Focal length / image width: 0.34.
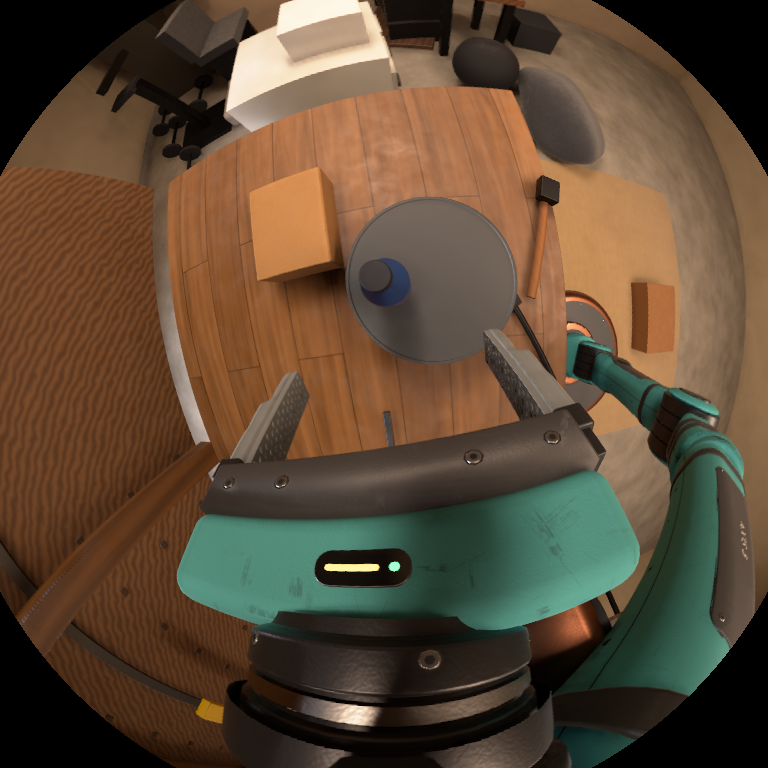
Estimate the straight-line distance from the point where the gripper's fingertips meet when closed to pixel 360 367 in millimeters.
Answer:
467

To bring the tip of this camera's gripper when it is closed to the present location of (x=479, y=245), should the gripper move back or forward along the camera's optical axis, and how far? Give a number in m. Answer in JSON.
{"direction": "forward", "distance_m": 0.236}

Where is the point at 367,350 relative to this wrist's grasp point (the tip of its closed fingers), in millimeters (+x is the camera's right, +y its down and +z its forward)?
(-42, -66, 448)

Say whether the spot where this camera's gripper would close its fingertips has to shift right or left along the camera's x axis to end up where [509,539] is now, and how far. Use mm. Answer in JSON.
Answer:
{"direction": "right", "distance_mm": 19}

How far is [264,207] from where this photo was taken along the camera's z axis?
1.398 ft

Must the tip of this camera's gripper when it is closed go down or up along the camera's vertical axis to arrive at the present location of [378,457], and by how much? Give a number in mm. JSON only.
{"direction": "down", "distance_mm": 30}

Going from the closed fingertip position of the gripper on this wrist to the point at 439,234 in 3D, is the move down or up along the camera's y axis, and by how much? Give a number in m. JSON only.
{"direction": "up", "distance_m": 0.243}

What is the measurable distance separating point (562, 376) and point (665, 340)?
1517mm

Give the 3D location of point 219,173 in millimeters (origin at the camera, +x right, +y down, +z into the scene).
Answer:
(-478, -611, 482)

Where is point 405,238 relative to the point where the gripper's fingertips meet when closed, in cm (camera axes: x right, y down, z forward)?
(3.3, -23.7, 24.9)

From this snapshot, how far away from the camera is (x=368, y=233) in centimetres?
40.4

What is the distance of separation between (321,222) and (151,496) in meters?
0.693

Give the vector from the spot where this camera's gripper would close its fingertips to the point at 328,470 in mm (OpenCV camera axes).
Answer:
(-18, 34, -87)

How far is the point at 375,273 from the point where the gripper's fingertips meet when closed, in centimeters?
11.0

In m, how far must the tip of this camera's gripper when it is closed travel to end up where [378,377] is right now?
0.466

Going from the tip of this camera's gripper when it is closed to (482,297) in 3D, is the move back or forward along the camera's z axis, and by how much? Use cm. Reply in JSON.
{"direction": "forward", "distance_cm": 26.4}

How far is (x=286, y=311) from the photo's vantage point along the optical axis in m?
0.593

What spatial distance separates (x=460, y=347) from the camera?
448 mm

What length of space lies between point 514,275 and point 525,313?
0.550 ft

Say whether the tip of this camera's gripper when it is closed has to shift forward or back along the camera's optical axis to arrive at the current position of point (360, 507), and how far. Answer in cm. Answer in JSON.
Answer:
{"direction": "back", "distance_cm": 9.9}
